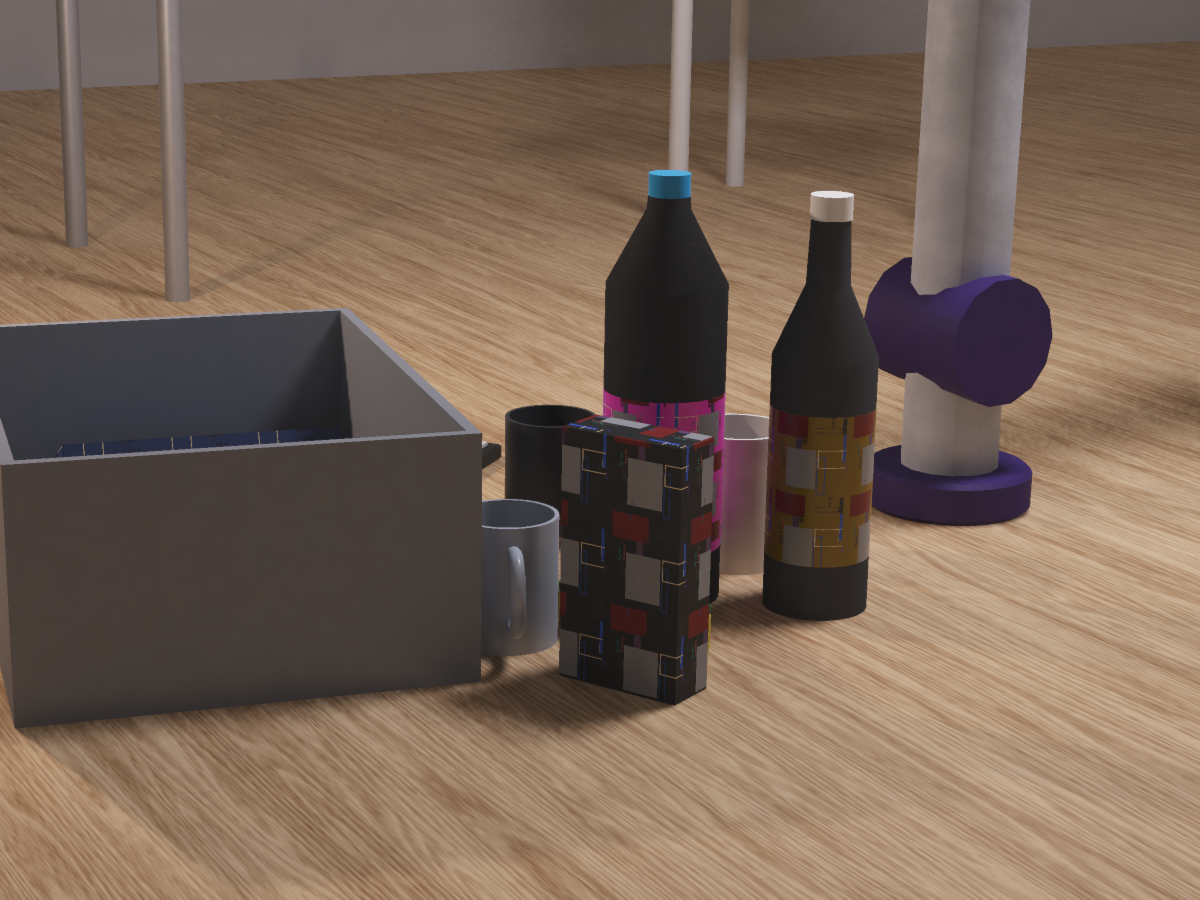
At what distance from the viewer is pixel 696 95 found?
4.751m

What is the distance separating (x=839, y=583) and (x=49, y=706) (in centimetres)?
55.9

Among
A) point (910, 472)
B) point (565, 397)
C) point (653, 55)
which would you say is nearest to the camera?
point (910, 472)

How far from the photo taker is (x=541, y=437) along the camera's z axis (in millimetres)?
1831

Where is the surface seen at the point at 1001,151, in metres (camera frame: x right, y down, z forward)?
(0.318, -0.237, 1.853)

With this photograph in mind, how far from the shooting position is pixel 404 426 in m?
1.669

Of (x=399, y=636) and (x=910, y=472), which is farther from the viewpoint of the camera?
(x=910, y=472)

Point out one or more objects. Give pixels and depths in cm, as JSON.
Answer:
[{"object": "box", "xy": [635, 557], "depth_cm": 150.1}, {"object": "bottle", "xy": [821, 435], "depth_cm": 163.6}]

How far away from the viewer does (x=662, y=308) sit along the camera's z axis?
162.6 cm

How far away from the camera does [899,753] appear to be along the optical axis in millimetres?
1439

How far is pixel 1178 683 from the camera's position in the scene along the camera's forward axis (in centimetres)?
156.4

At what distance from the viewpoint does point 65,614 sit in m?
1.443

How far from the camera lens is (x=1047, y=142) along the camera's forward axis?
415.9 cm

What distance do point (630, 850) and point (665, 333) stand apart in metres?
0.451

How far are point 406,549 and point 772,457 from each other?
30.2cm

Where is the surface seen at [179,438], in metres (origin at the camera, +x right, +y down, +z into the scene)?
(-0.315, -0.009, 1.751)

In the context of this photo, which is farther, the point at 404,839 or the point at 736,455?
the point at 736,455

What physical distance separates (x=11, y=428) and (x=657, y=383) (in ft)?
1.697
